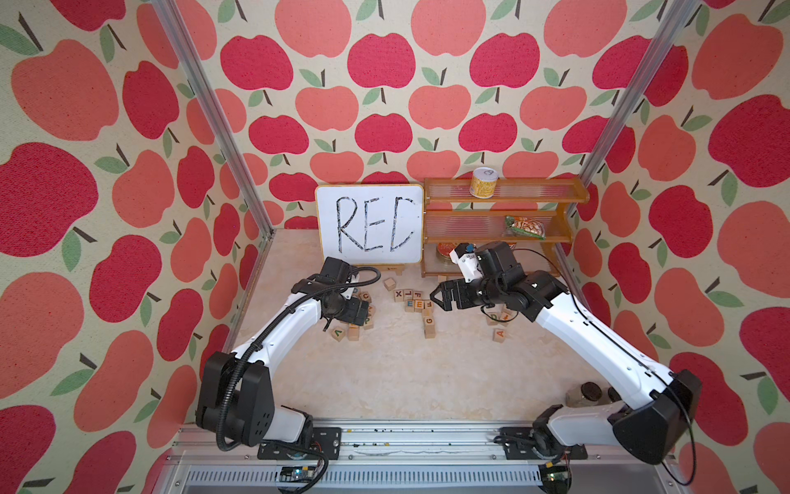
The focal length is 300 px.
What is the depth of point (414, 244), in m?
1.027
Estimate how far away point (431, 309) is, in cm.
97.0
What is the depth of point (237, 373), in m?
0.425
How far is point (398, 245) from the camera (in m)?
1.029
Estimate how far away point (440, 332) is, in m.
0.945
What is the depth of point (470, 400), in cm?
82.0
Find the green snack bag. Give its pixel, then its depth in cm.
(527, 225), 95.5 cm
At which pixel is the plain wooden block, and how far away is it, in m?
(390, 285), 1.032 m
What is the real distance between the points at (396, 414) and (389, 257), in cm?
48.8
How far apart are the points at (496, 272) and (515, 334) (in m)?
0.451
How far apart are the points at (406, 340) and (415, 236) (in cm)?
34.1
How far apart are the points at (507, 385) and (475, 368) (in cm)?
9.7
